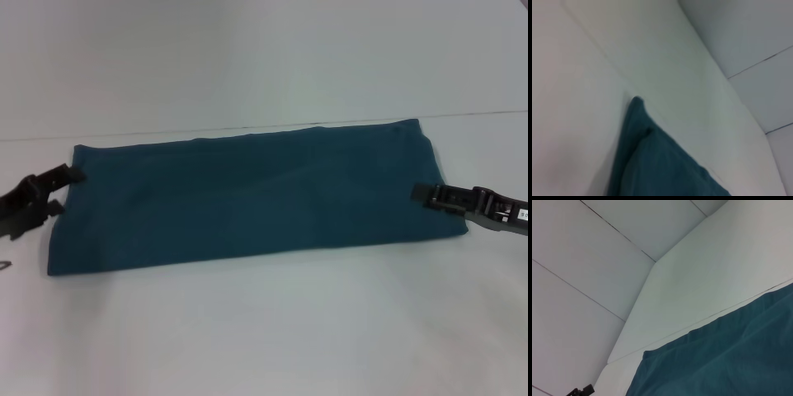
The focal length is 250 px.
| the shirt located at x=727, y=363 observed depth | 0.401m |
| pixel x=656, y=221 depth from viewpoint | 1.142m |
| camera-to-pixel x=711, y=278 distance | 0.652m |
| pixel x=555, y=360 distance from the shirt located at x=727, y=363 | 0.712m |
